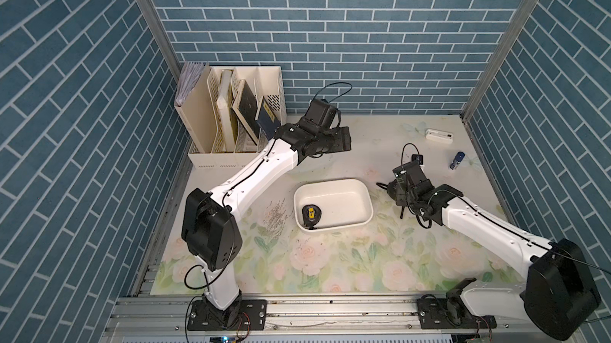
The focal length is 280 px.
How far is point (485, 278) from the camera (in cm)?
81.9
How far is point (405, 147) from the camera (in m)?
0.693
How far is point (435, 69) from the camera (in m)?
1.095
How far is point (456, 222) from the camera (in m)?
0.565
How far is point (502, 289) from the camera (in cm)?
55.0
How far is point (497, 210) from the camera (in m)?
0.965
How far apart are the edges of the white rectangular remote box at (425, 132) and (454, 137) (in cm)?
11.8
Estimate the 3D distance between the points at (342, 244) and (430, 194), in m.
0.379
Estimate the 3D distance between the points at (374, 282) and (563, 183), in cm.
59.5
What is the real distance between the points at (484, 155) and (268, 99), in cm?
91.5
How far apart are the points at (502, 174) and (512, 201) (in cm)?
10.5
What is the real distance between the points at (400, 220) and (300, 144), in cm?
53.6
